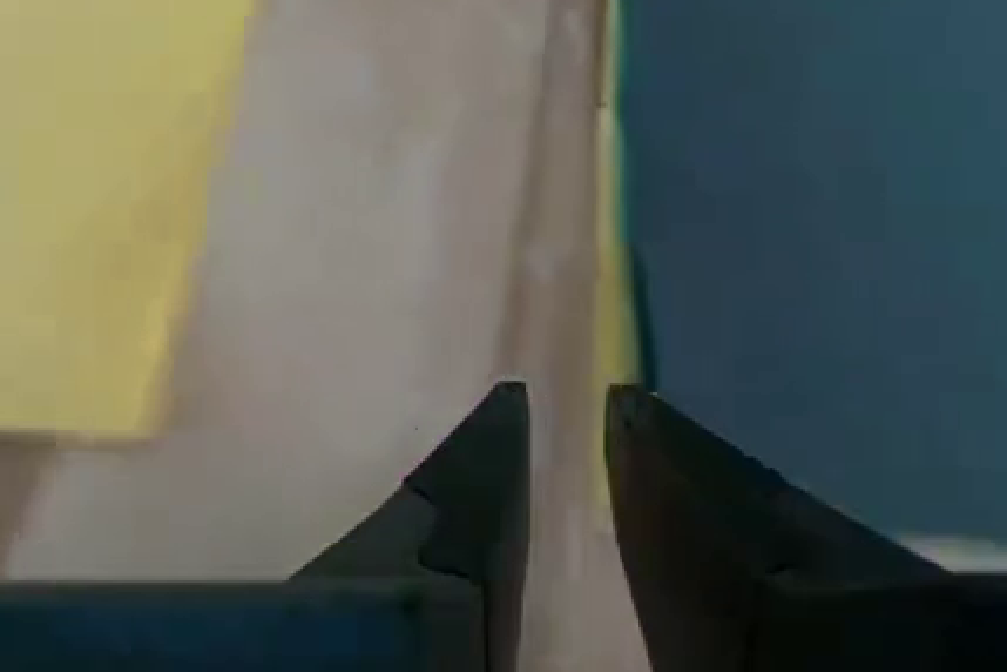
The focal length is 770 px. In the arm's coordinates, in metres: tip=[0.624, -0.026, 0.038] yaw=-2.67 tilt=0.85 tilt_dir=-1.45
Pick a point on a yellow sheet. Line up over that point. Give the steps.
Yellow sheet: pixel (3, 8)
Going straight down, the gripper lands at: (516, 456)
Gap right in the image ≈ -0.091 m
Gap up in the image ≈ 0.063 m
Image right, in the arm's axes = (cos(yaw), sin(yaw)) = (cos(-2.67), sin(-2.67)) = (-0.891, -0.454)
Image up, in the arm's axes = (-sin(yaw), cos(yaw)) = (0.454, -0.891)
Move = gap right * image right + gap up * image up = -0.091 * (-0.891, -0.454) + 0.063 * (0.454, -0.891) = (0.110, -0.015) m
Target = tip + move = (0.624, -0.026) + (0.110, -0.015) = (0.734, -0.041) m
Distance to move = sqrt(0.110^2 + (-0.015)^2) = 0.111 m
Lined up to begin with (within 0.02 m)? 0.111 >= 0.02, so no
